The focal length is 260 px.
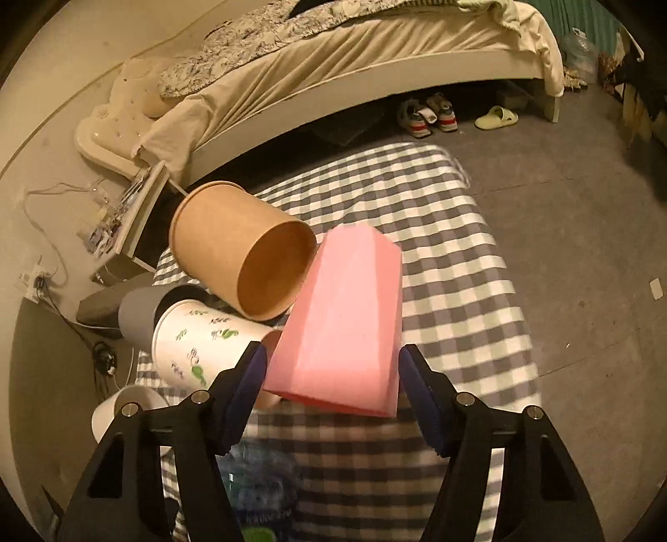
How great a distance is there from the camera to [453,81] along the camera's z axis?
0.650 m

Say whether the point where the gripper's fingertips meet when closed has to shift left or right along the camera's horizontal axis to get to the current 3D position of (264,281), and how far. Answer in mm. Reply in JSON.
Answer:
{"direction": "left", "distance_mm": 42}

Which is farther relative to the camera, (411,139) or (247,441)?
(411,139)

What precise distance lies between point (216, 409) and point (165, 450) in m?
0.189

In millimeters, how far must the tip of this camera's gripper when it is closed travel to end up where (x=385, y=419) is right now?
53

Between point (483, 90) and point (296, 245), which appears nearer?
point (296, 245)

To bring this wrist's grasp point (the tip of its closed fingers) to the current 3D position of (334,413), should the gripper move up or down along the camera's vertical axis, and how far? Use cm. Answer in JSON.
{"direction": "down", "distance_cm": 4.6}

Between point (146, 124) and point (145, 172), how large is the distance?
486 millimetres

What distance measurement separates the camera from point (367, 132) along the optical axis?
1048 mm

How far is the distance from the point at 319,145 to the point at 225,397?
48.70 inches

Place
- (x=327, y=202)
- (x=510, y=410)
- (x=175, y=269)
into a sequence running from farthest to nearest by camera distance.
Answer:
(x=175, y=269) > (x=327, y=202) > (x=510, y=410)

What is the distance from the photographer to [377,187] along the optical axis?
0.684 feet

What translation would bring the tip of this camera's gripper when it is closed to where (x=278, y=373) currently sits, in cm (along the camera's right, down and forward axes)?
(-2.4, 0.2, -2.8)

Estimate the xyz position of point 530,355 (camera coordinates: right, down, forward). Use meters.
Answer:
(0.115, 0.044, 0.113)

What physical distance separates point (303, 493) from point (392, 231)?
0.647 feet

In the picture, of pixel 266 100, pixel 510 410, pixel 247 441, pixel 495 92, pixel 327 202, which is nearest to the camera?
pixel 510 410

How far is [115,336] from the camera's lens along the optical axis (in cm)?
64.5

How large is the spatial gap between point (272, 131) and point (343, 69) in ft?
1.209

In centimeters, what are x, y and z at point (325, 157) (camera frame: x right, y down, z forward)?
(-3.1, -54.4, 105.0)

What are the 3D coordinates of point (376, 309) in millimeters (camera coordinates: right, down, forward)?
(19, 13, 111)

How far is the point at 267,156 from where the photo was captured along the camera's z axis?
3.999ft

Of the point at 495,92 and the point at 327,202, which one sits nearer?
the point at 327,202

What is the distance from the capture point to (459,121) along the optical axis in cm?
89.7

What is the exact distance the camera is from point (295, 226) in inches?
5.97

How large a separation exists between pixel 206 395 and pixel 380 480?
11.5 cm

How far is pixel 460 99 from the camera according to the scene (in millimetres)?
942

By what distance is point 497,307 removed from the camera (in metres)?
0.132
